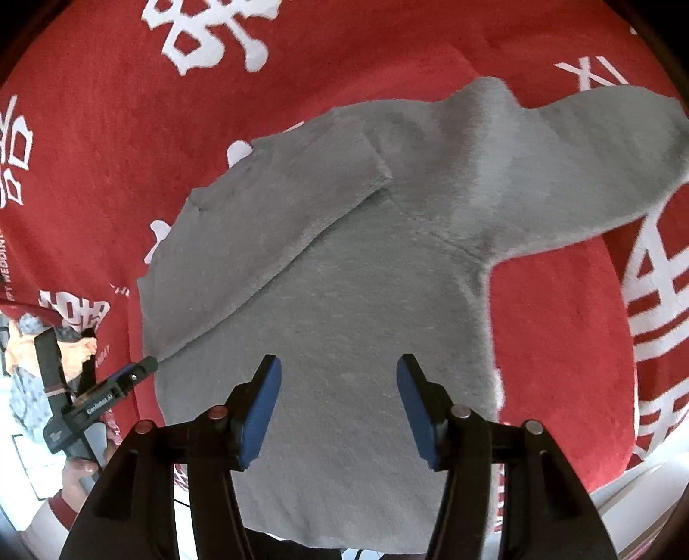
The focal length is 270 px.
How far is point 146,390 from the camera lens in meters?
0.34

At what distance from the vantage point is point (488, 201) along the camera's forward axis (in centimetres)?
14.8

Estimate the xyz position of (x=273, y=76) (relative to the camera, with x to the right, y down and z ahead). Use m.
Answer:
(-0.068, -0.222, 0.198)

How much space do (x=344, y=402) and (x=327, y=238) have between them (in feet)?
0.40

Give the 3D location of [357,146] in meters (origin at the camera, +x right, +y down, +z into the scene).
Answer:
(0.015, -0.123, 0.197)

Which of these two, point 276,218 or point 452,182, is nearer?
point 452,182

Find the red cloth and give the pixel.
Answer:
[387, 64]

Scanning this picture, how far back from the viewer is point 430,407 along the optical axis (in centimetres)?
8.1

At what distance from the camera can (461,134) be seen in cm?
15.2

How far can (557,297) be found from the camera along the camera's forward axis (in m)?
0.13

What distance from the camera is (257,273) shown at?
0.23 metres

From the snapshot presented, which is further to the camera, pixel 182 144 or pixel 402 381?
pixel 182 144

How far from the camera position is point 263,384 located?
0.316ft

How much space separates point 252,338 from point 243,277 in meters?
0.06

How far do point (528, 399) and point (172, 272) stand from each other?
0.40 metres

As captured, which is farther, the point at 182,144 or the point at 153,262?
the point at 153,262

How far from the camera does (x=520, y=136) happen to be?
148 millimetres

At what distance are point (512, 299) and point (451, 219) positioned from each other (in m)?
0.06
